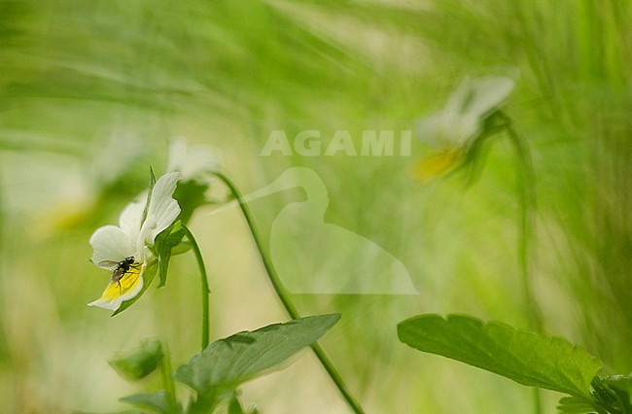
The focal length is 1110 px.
Tell me the distance from the viewpoint to the white petal at [160, 208].
=> About 11.2 centimeters
Distance between the flower sepal at [168, 249] and the green leaf at [505, 352] please
=> About 3.5 centimeters
